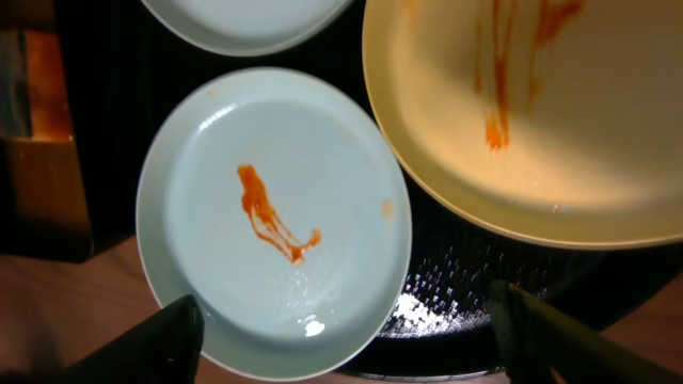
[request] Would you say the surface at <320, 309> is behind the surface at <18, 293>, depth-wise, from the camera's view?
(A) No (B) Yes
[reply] A
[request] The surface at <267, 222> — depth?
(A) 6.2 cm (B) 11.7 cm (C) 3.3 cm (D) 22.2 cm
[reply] D
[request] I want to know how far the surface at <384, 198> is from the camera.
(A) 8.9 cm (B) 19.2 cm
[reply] B
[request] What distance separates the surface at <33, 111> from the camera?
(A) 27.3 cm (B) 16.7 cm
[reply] A
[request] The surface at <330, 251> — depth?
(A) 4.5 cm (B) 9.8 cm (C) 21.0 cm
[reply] C
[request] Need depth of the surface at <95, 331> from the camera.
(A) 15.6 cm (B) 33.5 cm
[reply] B
